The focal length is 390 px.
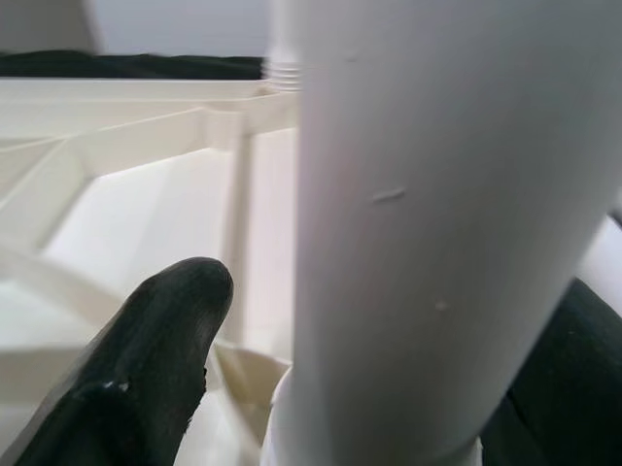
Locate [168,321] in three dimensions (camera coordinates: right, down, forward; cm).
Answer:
(-2.4, 1.6, 6.7)

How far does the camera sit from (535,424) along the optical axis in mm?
60

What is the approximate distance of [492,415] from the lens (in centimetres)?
6.4

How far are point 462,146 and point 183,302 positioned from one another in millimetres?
54

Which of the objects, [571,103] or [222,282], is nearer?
[571,103]

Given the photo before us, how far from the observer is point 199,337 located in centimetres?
7.6

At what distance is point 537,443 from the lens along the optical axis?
2.37 inches

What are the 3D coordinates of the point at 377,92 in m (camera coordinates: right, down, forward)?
(0.009, -0.018, 0.053)

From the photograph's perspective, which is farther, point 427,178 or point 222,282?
point 222,282

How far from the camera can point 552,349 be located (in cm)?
5.9

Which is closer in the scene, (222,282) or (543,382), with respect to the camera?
(543,382)

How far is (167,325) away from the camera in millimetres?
66

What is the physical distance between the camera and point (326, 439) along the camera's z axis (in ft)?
0.210

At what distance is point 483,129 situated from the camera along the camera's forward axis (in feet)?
0.156

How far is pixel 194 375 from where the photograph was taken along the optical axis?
7.4cm

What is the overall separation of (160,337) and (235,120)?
262 millimetres

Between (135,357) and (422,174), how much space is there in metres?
0.049

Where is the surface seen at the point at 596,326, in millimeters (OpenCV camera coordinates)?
(41, 14, 56)

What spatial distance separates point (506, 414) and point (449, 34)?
0.058m

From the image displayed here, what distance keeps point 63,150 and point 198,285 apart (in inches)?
9.33
